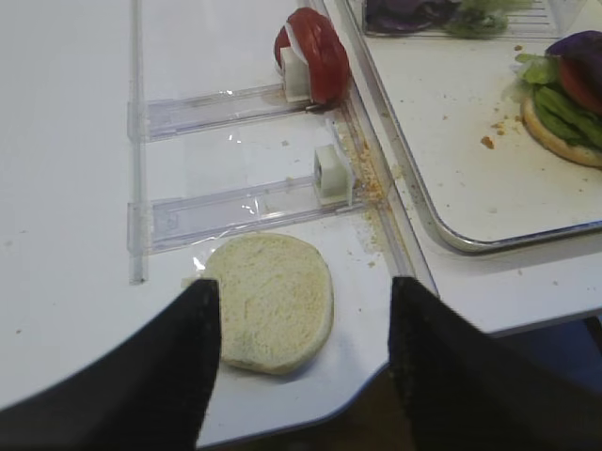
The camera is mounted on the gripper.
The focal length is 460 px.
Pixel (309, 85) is 2.7 centimeters above the table.
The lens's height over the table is 27.6 centimeters.
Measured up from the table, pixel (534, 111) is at 1.6 centimeters.
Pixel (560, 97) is 3.3 centimeters above the table.
